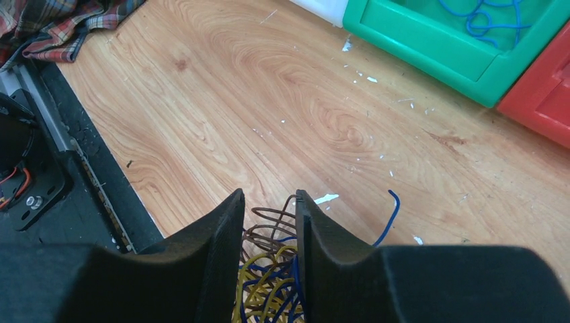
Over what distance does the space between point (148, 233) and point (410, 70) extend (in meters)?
0.26

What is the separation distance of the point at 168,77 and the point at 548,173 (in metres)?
0.33

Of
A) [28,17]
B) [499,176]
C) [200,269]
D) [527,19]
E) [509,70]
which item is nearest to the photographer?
[200,269]

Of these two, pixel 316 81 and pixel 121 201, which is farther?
pixel 121 201

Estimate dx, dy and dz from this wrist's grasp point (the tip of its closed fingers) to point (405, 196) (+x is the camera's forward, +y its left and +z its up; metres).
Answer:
(0.043, -0.088, -0.005)

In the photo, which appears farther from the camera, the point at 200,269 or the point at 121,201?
the point at 121,201

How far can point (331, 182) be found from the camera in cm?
21.2

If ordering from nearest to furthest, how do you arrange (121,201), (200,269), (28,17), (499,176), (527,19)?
(200,269)
(499,176)
(527,19)
(121,201)
(28,17)

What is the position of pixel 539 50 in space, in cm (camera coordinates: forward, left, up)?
(14.5, -13.0, 5.5)

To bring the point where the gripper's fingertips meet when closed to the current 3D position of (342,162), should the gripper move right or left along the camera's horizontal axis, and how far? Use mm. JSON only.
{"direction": "right", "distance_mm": 51}

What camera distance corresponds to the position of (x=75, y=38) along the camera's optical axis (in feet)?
1.25

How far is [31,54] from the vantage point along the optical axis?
0.38 metres

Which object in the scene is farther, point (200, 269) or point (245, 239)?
point (245, 239)

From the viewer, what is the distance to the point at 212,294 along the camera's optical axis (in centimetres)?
8.9

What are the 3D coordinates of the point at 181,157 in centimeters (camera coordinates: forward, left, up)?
(26.4, 9.3, 0.3)

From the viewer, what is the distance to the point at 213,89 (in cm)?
28.1

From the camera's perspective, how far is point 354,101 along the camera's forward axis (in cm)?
22.9

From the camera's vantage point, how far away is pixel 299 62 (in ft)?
0.85

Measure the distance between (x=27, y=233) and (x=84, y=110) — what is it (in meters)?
0.14

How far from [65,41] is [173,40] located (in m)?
0.17

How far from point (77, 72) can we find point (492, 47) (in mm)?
434

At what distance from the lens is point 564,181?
0.17 metres

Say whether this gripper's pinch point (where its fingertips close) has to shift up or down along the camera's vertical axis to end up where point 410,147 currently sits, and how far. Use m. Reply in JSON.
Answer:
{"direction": "up", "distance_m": 0.029}

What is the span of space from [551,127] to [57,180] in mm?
400

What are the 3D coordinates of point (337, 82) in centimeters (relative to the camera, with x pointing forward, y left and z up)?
(24.0, -4.6, 6.4)

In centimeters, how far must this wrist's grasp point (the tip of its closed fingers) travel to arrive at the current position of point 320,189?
7.2

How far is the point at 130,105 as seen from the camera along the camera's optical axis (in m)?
0.31
